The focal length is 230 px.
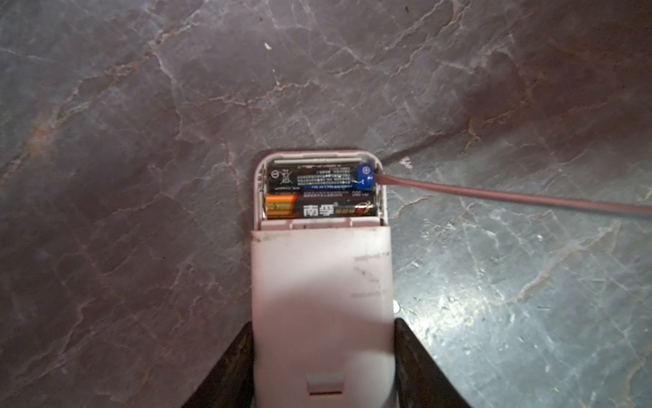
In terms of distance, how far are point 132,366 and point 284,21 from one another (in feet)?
0.52

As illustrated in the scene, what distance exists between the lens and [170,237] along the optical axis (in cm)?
10.0

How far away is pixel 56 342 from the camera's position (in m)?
0.10

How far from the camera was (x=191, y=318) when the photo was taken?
99 millimetres

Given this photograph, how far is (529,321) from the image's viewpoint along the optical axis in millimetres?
100

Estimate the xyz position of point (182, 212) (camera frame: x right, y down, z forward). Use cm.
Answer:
(-6.2, 0.4, 10.1)

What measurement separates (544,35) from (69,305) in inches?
9.49

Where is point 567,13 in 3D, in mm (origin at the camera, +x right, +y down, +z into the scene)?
(114, -82, 107)

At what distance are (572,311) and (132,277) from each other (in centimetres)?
19.2

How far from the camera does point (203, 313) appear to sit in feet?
0.32

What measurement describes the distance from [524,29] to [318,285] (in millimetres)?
142

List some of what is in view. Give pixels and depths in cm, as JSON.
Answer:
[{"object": "white plastic remote control", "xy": [320, 283], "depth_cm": 8.3}, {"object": "grey marbled tabletop", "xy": [141, 141], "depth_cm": 10.2}]

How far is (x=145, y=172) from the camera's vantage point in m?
0.10

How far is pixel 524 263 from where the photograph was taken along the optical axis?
0.331ft

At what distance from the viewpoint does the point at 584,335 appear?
0.10 m
